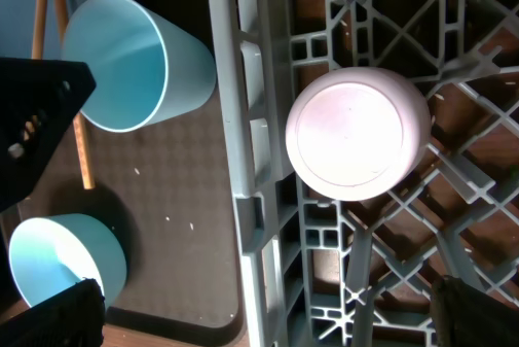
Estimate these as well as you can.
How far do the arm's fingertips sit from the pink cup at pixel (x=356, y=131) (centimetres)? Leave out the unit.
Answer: 7.9
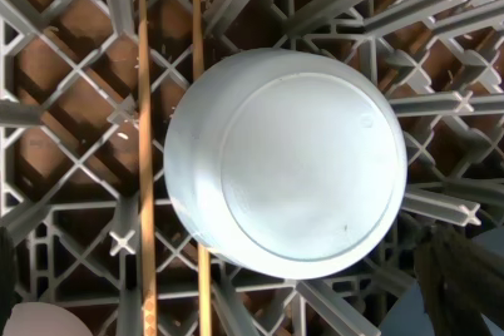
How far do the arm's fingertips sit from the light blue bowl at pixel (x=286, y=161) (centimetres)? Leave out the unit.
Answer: 8.6
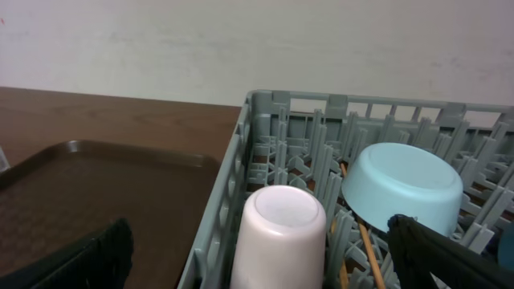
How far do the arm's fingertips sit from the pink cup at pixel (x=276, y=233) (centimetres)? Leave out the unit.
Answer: 6.5
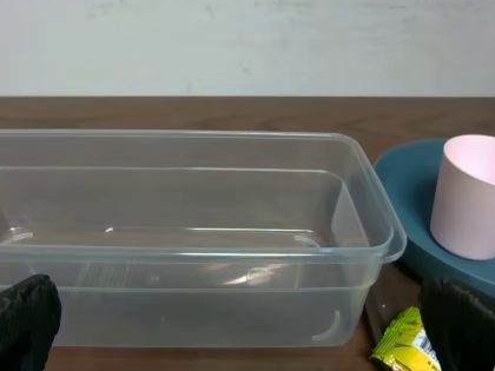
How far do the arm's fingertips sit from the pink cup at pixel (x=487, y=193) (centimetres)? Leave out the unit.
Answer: 24.6
